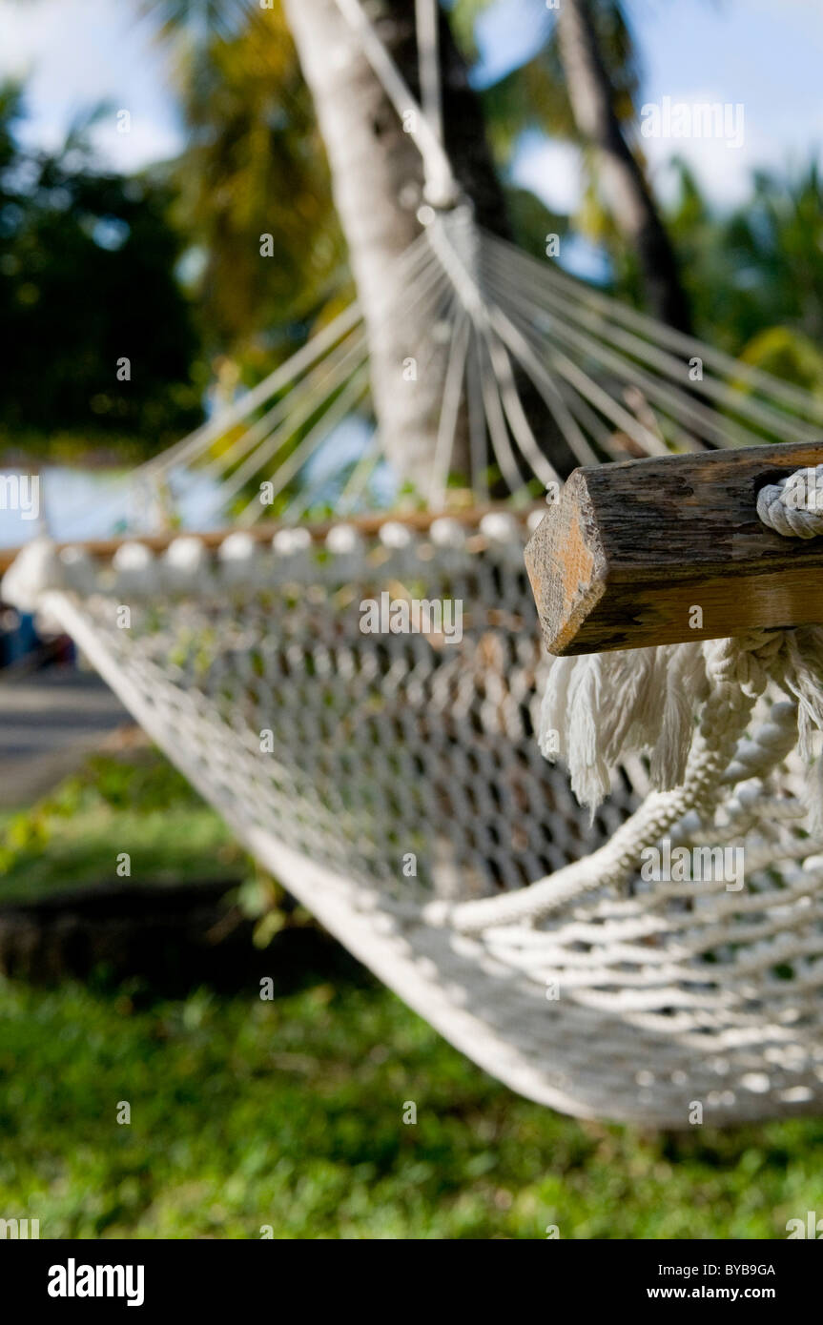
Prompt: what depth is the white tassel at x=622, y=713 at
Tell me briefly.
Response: Its depth is about 66.5 centimetres.

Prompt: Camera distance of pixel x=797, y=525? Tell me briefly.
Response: Looks like 56.1 centimetres.

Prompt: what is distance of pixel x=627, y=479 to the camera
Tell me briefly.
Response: Looks like 57.4 centimetres.

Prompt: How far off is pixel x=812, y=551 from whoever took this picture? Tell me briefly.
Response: Around 57.3 centimetres.

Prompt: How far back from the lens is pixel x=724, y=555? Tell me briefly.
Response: About 57.2 centimetres from the camera.

